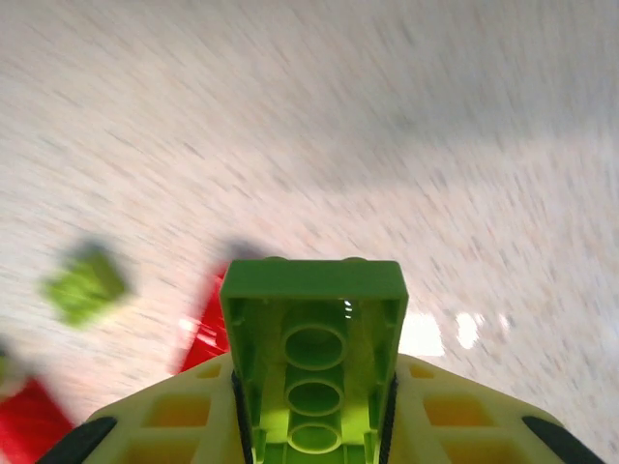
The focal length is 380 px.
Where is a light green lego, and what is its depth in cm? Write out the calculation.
Position in the image: (314, 326)
Opposite edges: (233, 361), (395, 361)
Span in pixels = 395 - 233 = 162 px
Actual span ≈ 3.0 cm
Depth = focal length * actual span / span in pixels = 380 * 3.0 / 162 = 7.0 cm
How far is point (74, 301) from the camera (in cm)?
20.0
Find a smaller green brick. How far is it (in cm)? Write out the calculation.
Position in the image: (91, 285)
Opposite edges: (70, 266), (101, 312)
Span in pixels = sqrt((101 - 70)^2 + (312 - 266)^2) = 55 px
Actual span ≈ 2.9 cm
Depth = focal length * actual span / span in pixels = 380 * 2.9 / 55 = 20.0 cm
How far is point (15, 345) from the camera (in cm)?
23.9
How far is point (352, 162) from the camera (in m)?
0.180
